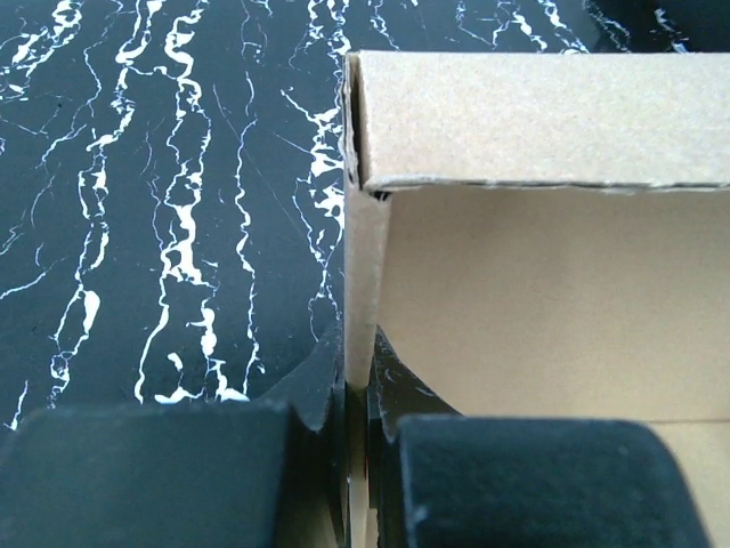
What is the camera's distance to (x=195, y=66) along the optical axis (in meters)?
0.37

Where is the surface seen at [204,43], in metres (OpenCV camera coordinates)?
(-0.140, -0.203, 0.381)

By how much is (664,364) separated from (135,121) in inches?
14.58

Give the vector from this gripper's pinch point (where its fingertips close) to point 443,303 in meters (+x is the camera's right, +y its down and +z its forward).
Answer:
(0.029, -0.010, 0.012)

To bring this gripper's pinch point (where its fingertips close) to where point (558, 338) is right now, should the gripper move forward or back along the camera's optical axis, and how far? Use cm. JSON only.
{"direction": "forward", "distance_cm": 2.7}

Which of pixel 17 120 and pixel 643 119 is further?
pixel 17 120

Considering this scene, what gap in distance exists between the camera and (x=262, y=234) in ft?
0.93

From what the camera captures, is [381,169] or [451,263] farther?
[451,263]

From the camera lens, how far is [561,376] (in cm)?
19.3

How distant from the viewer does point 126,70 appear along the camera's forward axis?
362mm

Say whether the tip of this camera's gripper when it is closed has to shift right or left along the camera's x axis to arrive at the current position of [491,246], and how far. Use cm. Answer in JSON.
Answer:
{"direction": "right", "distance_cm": 4.3}

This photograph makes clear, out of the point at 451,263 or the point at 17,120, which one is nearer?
the point at 451,263

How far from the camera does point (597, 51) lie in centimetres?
38.9

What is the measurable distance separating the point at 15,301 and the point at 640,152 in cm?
31.3

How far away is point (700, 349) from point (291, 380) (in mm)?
185

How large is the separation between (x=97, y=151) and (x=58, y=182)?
0.03 metres

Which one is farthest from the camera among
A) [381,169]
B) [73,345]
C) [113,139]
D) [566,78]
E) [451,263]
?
[113,139]

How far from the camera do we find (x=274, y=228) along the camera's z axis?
0.942 feet

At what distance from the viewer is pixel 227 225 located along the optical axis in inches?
11.31

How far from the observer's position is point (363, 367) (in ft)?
0.32

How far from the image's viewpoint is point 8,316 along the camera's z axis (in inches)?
9.94

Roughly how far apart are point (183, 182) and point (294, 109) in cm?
10.3

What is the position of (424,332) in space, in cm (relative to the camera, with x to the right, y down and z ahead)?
(2.2, 2.1, 16.9)

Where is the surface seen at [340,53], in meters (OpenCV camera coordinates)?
(-0.022, -0.192, 0.378)

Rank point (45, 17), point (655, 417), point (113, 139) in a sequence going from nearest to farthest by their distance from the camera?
point (655, 417)
point (113, 139)
point (45, 17)

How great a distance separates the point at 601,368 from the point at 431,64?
155mm

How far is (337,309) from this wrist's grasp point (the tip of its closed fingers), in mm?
112
